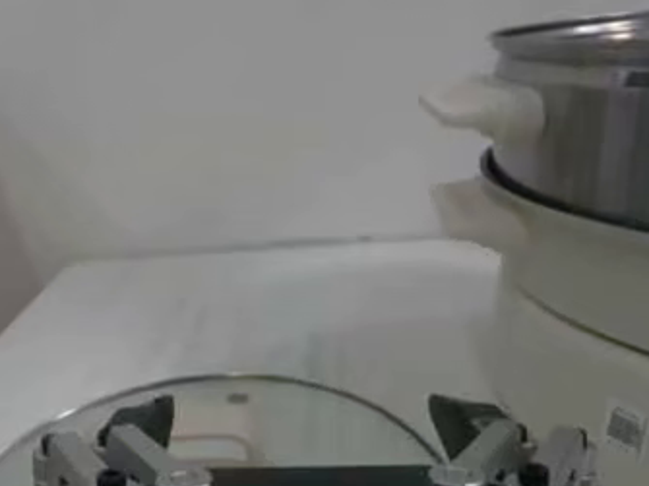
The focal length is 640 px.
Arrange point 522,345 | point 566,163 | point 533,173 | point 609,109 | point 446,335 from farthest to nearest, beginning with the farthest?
point 446,335, point 522,345, point 533,173, point 566,163, point 609,109

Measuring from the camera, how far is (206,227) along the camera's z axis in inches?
27.50

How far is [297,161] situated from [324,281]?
0.141 meters

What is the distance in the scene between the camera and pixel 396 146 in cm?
67.1

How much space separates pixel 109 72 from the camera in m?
0.639

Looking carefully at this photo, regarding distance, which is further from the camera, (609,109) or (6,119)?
(6,119)

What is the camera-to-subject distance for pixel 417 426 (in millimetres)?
391

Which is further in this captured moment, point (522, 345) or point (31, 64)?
point (31, 64)

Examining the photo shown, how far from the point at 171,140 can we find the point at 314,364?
319 millimetres

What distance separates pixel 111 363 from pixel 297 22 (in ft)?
1.205

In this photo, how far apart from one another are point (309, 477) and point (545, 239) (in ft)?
0.608

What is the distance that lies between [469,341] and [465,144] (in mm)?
257

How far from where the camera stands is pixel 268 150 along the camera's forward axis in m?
0.670

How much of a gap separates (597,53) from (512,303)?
139mm

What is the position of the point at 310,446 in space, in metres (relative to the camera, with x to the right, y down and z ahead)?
(-0.008, 0.117, 0.367)

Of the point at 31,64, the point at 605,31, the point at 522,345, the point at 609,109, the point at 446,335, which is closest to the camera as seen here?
the point at 609,109

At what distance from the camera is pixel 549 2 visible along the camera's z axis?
2.055 feet

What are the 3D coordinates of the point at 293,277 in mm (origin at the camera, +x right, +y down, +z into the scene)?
(-31, 34, 624)

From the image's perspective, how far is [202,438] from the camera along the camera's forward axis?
29.1 cm

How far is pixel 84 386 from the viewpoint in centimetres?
45.5

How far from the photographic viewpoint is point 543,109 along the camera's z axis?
29.4cm

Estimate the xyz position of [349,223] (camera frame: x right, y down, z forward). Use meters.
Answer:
(0.025, -0.021, 0.699)

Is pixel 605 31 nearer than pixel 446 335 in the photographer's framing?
Yes
